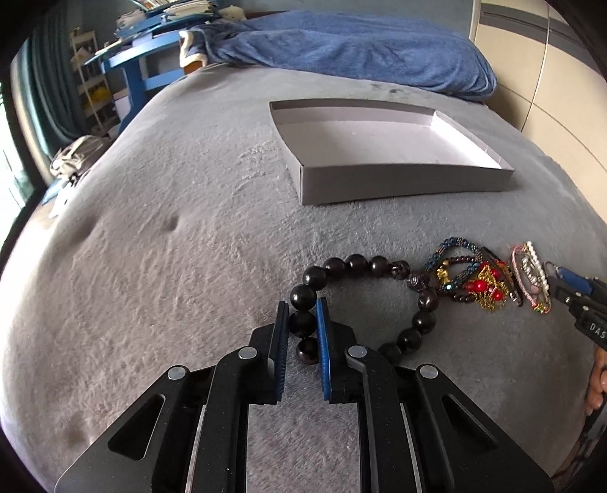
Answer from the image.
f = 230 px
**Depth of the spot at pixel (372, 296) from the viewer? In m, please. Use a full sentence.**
The spot at pixel (372, 296) appears at a camera distance of 0.137 m.

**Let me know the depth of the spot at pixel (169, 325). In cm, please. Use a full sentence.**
The depth of the spot at pixel (169, 325) is 11.8 cm.

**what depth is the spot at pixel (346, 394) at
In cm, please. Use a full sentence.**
Looking through the camera, the spot at pixel (346, 394) is about 6.3 cm away.

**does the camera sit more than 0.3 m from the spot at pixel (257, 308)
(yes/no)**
No

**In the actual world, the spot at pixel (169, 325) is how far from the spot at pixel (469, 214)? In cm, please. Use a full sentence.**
Measured in 3D, the distance from the spot at pixel (169, 325) to the spot at pixel (469, 214) is 26.8 cm.

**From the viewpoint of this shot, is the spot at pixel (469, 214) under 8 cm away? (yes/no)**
No

